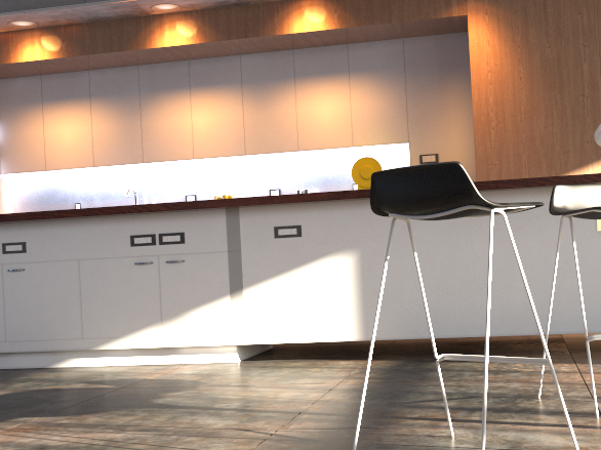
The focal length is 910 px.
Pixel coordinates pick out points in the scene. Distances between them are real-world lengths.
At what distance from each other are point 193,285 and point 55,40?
3.56 metres

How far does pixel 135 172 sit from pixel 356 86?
7.43ft

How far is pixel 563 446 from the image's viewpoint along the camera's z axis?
2634 millimetres

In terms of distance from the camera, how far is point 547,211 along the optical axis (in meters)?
4.93

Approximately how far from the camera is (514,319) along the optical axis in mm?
4953

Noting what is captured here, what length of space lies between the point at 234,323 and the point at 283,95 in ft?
10.6

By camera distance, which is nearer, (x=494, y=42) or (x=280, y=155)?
(x=494, y=42)

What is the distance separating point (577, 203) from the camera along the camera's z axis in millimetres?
3479

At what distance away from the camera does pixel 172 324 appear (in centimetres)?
541

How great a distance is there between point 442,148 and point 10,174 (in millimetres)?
4095

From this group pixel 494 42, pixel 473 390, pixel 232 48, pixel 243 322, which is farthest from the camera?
pixel 232 48

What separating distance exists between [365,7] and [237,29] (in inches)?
42.6

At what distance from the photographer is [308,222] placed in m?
5.24

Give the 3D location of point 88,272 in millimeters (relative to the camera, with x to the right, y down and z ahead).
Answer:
(-1285, 288, 5549)

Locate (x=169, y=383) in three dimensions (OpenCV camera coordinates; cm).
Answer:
(-66, 80, 456)

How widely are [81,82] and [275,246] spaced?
157 inches

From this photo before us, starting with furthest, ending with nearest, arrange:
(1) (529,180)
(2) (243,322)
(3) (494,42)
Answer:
(3) (494,42)
(2) (243,322)
(1) (529,180)

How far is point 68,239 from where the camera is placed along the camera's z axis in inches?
220

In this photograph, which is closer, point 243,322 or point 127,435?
point 127,435

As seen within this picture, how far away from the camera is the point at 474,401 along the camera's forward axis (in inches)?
138

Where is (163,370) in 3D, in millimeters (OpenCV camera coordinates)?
(-776, 828, 5158)

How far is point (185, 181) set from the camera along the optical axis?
8493 millimetres

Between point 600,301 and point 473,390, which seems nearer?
point 473,390
